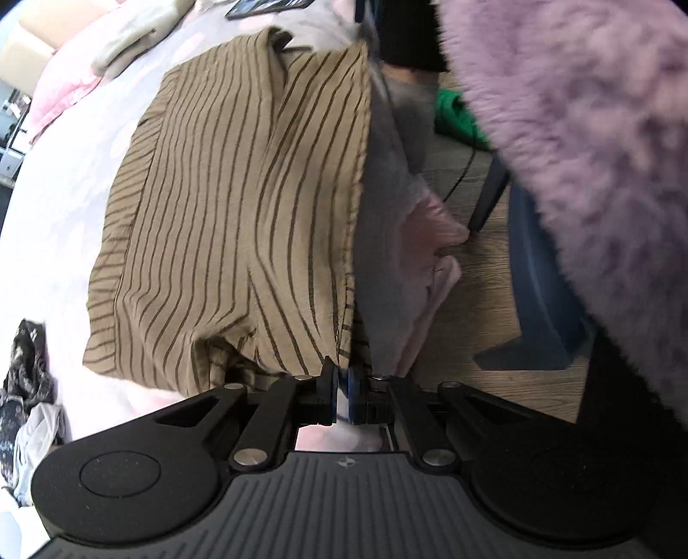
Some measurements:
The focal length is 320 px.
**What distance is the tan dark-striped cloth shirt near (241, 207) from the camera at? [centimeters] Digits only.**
20.3

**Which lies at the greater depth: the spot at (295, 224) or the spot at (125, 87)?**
spot at (125, 87)

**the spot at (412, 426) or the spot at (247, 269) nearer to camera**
spot at (412, 426)

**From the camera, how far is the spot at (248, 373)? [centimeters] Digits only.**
18.4

